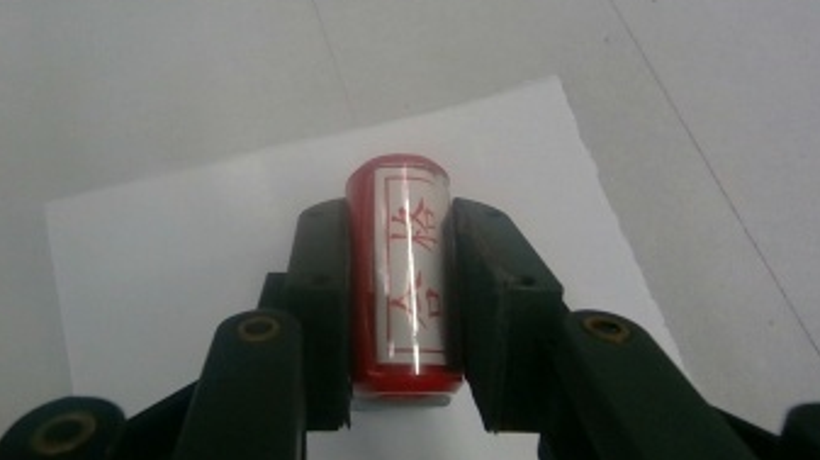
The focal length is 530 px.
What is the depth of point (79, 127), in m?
0.148
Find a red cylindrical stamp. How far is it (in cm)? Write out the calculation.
Location: (397, 188)
Opposite edges: (398, 154), (408, 400)
Span in the image = sqrt((408 - 398)**2 + (400 - 154)**2) = 246 px
Actual span ~ 4.3 cm
Distance = focal length * actual span / span in the image = 530 * 4.3 / 246 = 9.3 cm
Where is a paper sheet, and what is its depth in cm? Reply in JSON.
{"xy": [169, 244], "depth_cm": 13.7}
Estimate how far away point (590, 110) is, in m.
0.153
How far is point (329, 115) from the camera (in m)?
0.151
